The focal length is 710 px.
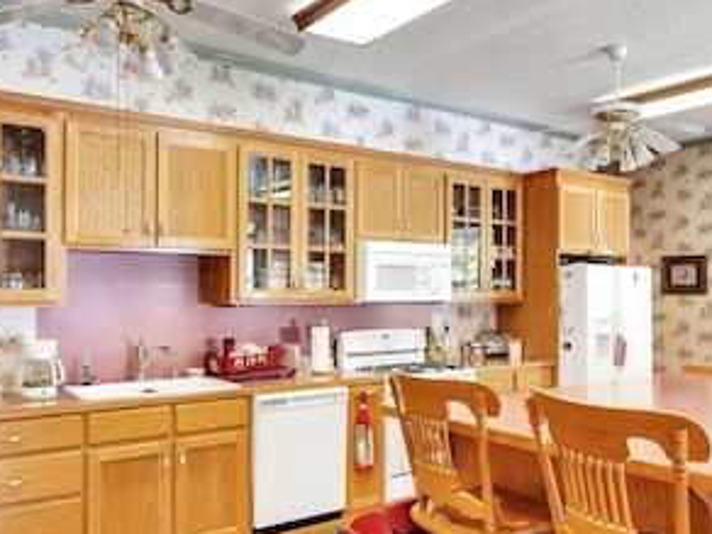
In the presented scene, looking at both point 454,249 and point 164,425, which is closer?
point 164,425

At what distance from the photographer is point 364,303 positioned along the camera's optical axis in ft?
15.0

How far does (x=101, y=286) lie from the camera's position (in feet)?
12.7

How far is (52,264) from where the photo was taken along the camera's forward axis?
3.46 meters

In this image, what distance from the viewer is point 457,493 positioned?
196cm

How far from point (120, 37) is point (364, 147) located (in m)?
2.28

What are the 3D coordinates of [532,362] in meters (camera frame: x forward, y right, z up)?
(5.06, 1.31, -0.70)

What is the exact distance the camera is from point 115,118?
3618mm

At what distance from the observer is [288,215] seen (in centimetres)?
421

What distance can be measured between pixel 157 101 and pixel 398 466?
98.8 inches

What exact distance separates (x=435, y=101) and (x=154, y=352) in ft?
8.51

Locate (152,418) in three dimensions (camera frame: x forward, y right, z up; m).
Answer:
(3.38, -0.94, -0.71)

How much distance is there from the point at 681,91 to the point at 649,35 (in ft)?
2.67

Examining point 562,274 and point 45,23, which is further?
point 562,274

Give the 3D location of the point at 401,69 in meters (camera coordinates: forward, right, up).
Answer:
(4.37, 0.30, 1.22)

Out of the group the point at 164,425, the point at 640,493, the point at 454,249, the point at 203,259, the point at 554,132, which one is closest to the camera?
the point at 640,493

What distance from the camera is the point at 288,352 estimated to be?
14.1ft

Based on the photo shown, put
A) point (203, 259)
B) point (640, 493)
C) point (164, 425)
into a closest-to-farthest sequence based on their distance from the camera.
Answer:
point (640, 493), point (164, 425), point (203, 259)

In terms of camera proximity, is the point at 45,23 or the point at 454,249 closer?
the point at 45,23

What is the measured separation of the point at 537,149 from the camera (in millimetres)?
5813

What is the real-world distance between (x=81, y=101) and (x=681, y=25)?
10.1 feet

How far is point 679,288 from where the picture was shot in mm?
6067

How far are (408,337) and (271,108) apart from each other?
1.75m
